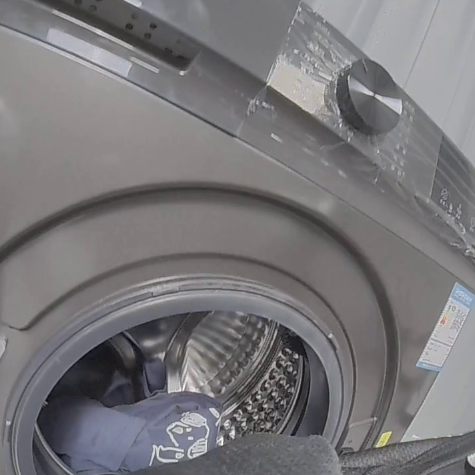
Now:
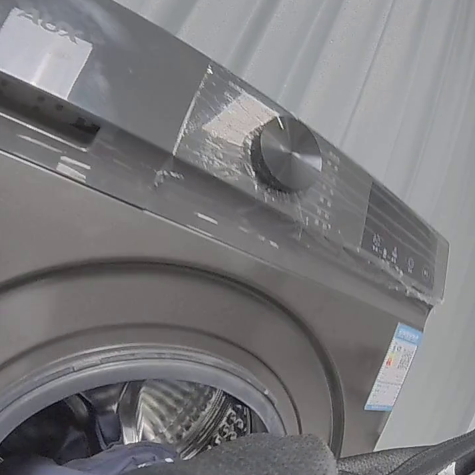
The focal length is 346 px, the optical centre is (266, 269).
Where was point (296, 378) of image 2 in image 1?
[357, 326]
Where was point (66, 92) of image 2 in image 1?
[166, 14]
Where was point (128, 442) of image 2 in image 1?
[172, 391]
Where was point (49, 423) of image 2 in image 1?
[96, 367]
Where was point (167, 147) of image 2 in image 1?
[261, 76]
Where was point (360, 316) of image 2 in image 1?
[423, 269]
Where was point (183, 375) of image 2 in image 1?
[255, 310]
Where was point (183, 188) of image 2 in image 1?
[273, 119]
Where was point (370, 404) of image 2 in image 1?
[422, 361]
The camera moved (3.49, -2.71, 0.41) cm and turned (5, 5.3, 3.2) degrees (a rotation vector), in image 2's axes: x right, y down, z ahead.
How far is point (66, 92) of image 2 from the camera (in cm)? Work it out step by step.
Same point in image 1: (166, 14)
Lens distortion: too large to triangulate
Depth ≈ 17.5 cm
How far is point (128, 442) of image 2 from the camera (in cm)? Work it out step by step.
Same point in image 1: (172, 391)
Lens distortion: too large to triangulate
Depth ≈ 54.6 cm
